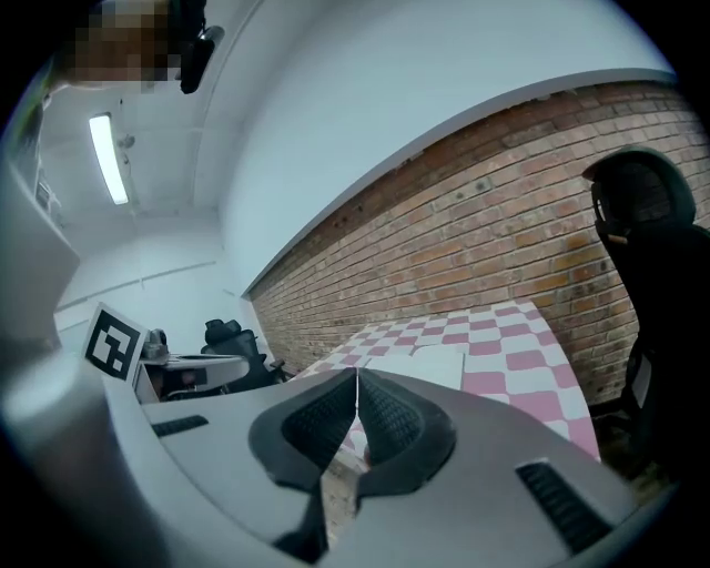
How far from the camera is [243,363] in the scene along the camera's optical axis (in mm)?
171

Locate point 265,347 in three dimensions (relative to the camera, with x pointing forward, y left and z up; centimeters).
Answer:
(251.9, 154.0, -105.6)

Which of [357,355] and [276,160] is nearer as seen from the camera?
[357,355]

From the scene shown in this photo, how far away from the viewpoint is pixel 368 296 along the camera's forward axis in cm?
93.4

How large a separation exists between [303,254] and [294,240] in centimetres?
16.3

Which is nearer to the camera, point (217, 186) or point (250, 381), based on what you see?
point (250, 381)

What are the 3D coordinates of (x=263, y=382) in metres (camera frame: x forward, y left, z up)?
(1.265, 0.841, -0.871)

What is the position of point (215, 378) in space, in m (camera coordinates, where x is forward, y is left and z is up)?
(0.135, 0.153, -0.101)

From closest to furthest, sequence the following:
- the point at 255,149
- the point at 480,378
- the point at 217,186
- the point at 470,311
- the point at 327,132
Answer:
the point at 480,378, the point at 470,311, the point at 327,132, the point at 255,149, the point at 217,186

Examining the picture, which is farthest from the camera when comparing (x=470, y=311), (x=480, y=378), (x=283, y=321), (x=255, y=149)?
(x=283, y=321)

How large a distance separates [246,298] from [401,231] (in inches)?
108.09

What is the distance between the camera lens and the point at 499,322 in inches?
16.83

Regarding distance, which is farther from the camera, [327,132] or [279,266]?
[279,266]

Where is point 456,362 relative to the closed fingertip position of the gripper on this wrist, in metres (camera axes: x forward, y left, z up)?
(0.246, -0.248, -0.135)

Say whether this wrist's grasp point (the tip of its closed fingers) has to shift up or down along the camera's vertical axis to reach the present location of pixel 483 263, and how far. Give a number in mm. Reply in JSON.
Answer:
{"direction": "up", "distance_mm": 135}

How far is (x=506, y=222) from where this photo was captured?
46.3 centimetres

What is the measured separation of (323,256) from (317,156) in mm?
598

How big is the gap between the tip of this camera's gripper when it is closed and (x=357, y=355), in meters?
0.56

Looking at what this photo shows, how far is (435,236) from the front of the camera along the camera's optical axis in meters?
0.64

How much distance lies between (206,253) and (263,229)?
1.96 metres

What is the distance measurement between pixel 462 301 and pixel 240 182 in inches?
89.94

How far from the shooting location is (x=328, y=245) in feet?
3.39

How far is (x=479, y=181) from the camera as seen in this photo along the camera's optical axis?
47.9 centimetres

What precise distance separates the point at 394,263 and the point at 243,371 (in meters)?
0.73

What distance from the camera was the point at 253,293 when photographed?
2287 millimetres

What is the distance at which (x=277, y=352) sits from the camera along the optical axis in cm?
225.4

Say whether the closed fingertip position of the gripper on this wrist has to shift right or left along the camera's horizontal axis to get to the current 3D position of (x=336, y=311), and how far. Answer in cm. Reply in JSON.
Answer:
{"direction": "left", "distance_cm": 13.6}
